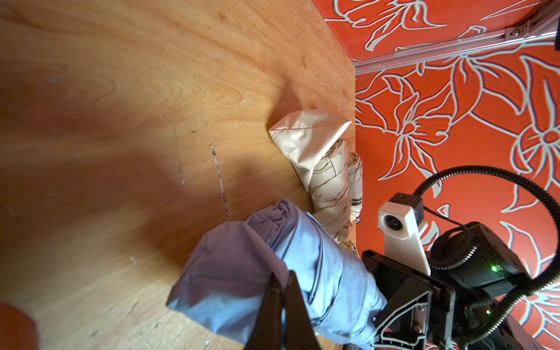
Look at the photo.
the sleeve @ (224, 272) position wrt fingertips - left: 0.028 m, up: 0.005 m and forward: 0.000 m
